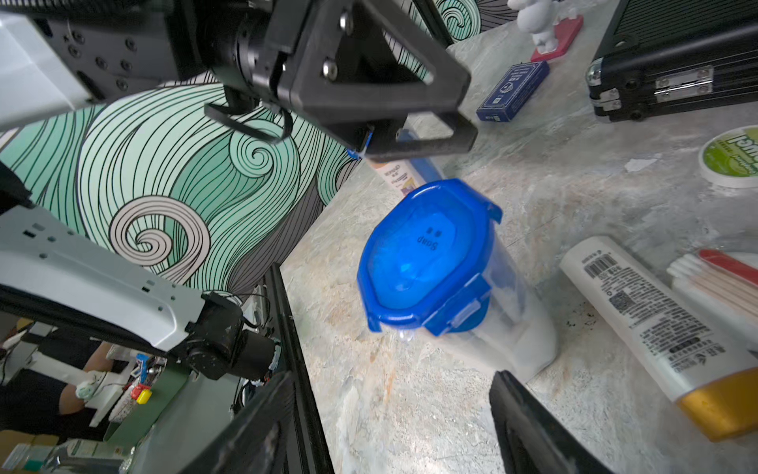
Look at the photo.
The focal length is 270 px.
To center the gripper on the dark-blue card box located at (512,90), go left or right?
right
From where this photo was taken, how far away is the dark-blue card box located at (512,90)? (Unit: centimeters) No need to be exact.
39 centimetres
Up-down offset from the TCP line to the dark-blue card box located at (512,90), per the wrist camera? (Unit: centimeters) No need to be exact.
up: 9 centimetres
